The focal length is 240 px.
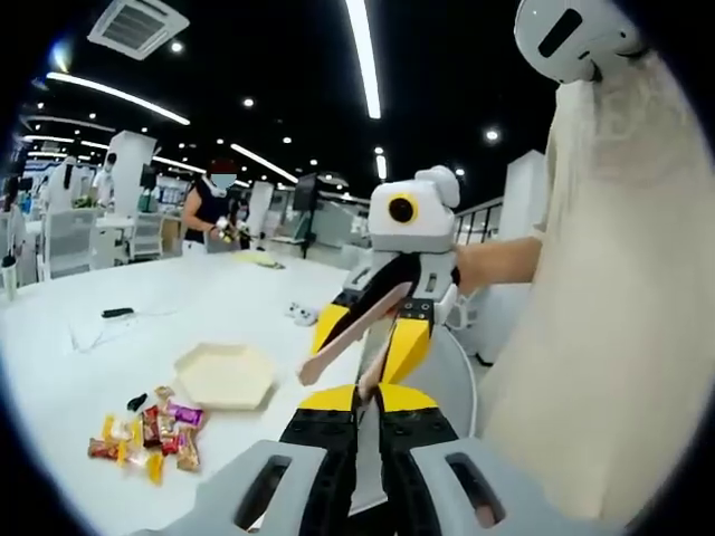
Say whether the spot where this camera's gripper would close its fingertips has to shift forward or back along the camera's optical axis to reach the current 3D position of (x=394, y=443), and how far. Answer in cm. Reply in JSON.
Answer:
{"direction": "back", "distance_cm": 6.5}

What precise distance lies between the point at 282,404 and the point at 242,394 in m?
0.08

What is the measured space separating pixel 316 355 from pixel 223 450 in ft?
0.94

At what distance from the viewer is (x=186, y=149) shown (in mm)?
3921

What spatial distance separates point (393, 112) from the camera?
276.4 cm

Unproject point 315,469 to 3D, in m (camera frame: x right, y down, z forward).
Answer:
(-0.012, 0.049, 0.044)

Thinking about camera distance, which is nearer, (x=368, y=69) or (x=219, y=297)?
(x=219, y=297)

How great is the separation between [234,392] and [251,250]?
1.75 meters

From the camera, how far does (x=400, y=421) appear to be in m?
0.07

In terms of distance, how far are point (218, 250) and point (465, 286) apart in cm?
174.3

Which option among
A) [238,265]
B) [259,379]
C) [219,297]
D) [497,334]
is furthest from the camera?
[497,334]

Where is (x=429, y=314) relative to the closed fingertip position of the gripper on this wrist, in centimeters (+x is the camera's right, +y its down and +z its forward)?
(4.7, -2.4, 2.5)

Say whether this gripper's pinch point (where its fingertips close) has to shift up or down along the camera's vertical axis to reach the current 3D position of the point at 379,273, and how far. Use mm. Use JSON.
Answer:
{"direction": "up", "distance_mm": 51}

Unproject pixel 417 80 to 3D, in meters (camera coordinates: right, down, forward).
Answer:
(0.634, -2.208, 1.998)

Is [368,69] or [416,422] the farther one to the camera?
[368,69]

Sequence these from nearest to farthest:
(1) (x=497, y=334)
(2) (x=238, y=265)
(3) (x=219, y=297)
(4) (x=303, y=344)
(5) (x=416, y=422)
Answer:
(5) (x=416, y=422), (4) (x=303, y=344), (3) (x=219, y=297), (2) (x=238, y=265), (1) (x=497, y=334)

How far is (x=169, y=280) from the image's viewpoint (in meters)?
0.76

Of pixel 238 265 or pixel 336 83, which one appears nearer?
pixel 238 265

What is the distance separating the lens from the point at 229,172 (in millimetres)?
1480

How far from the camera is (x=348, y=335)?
0.533 feet

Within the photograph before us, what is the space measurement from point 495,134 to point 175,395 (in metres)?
3.82

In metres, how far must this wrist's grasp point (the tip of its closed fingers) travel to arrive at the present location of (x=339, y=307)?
0.06

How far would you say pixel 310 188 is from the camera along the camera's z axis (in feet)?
6.98

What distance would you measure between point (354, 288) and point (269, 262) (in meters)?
1.51

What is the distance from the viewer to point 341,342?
6.15 inches

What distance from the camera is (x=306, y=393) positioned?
1.428 feet

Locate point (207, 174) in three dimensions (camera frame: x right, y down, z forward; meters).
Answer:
(-1.172, -0.750, 1.406)
